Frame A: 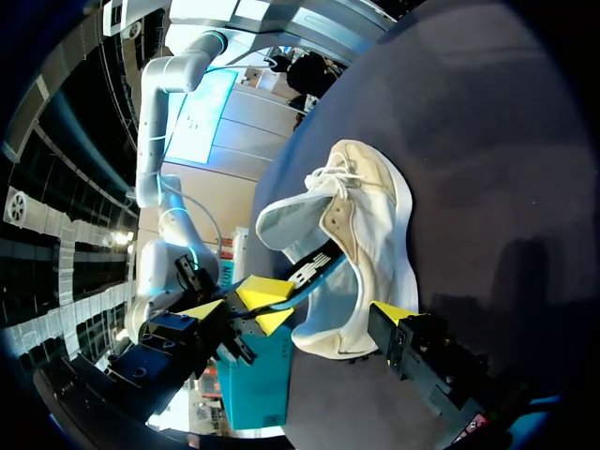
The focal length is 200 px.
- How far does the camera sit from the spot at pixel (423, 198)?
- Approx. 0.191 meters
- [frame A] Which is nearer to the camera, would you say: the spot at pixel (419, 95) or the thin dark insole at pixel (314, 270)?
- The thin dark insole at pixel (314, 270)
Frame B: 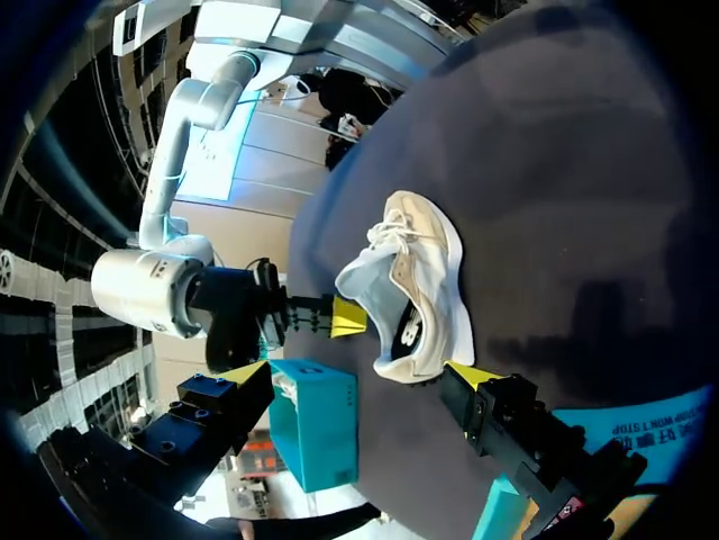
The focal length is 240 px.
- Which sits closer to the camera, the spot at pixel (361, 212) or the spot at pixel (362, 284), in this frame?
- The spot at pixel (362, 284)
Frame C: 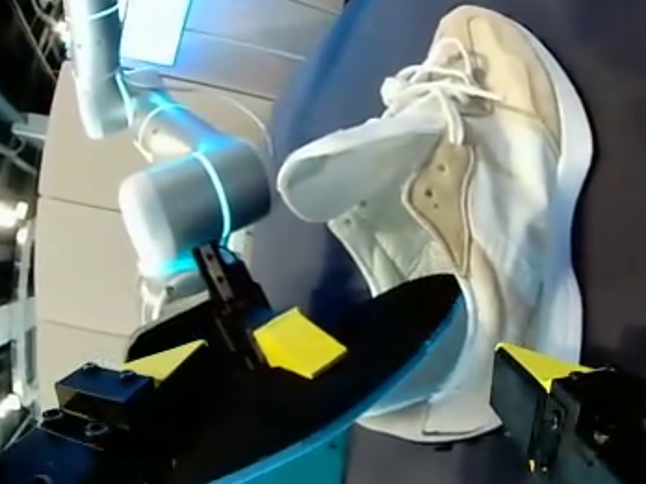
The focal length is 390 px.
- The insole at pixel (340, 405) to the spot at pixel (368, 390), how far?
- Approx. 0.011 meters
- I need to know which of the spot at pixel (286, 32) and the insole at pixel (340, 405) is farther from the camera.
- The spot at pixel (286, 32)
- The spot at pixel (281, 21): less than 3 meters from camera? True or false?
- True
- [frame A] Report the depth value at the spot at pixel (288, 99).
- Approx. 2.699 meters
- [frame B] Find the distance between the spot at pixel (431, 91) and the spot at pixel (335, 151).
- Approx. 2.323 meters
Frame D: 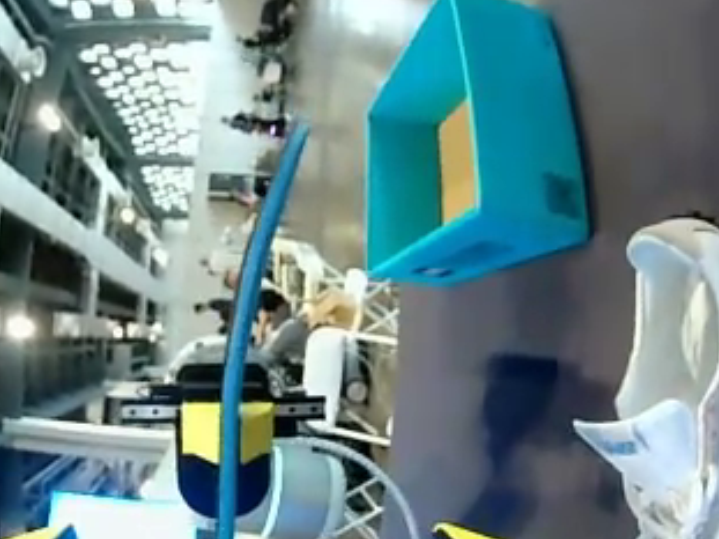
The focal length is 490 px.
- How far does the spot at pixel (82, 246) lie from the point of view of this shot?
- Approx. 7.247 meters
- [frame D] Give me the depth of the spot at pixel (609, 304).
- Approx. 0.440 meters
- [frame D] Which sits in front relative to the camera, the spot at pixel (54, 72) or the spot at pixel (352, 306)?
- The spot at pixel (352, 306)
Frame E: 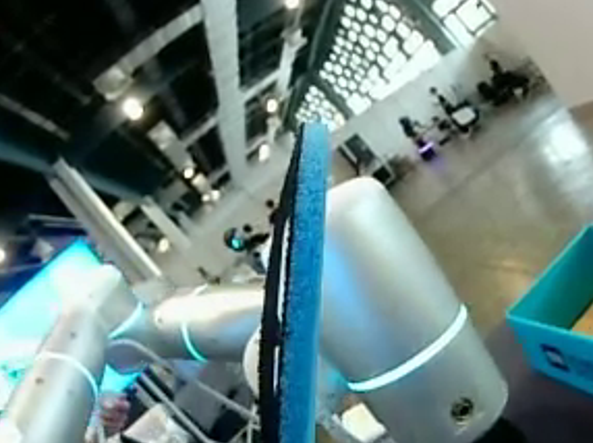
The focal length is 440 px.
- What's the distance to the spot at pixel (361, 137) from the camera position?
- Approx. 7.905 meters
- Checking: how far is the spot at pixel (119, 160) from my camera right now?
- Approx. 7.572 meters
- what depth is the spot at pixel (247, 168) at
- Approx. 7.964 meters
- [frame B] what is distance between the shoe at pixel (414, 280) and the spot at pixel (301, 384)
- Approx. 0.324 meters
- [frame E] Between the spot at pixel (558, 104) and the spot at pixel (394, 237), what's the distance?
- Approx. 7.009 meters
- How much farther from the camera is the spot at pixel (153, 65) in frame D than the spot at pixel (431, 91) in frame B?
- 6.893 meters
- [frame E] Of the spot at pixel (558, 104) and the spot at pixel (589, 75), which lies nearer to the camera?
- The spot at pixel (589, 75)
